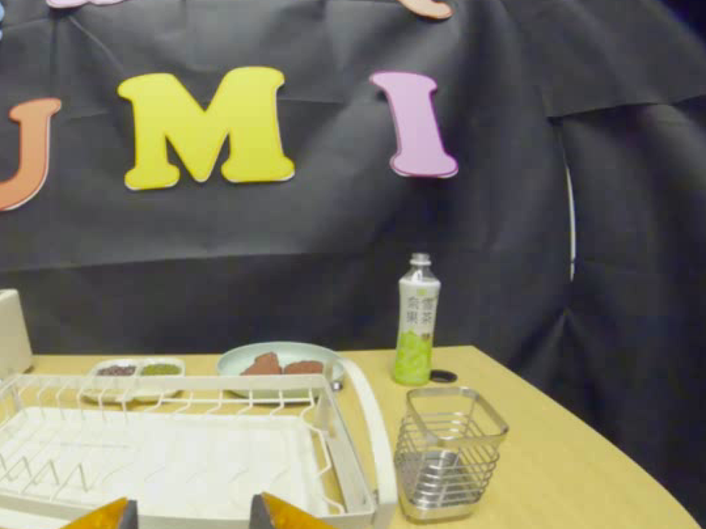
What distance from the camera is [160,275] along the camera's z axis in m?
0.774

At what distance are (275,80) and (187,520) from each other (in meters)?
0.895

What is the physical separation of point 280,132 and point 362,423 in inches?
25.62

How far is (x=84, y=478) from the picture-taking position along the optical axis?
0.262 metres

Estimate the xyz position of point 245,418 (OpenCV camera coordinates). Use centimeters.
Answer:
(-11.7, 20.3, 44.4)

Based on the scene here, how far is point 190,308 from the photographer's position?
794mm

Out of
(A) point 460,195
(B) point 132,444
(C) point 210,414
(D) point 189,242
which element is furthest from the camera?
(A) point 460,195

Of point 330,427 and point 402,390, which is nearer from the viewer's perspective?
point 330,427

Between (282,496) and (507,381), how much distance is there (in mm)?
489

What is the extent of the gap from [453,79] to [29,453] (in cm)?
115.4

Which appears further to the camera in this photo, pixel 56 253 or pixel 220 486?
pixel 56 253

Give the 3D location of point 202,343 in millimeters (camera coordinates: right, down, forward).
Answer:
(-304, 184, 805)

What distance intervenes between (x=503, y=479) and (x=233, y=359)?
0.478 metres

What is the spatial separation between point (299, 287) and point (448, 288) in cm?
34.4

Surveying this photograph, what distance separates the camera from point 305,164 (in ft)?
2.778

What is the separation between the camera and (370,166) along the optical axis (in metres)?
0.884

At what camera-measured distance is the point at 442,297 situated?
0.947 m

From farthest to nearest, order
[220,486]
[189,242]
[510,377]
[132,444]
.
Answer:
[189,242] → [510,377] → [132,444] → [220,486]

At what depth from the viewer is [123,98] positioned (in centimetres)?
73.3

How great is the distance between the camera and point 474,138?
37.34 inches

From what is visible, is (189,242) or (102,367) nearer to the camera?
(102,367)

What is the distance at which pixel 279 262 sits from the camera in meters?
0.841

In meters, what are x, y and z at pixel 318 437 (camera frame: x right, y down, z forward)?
(-0.029, 0.219, 0.435)
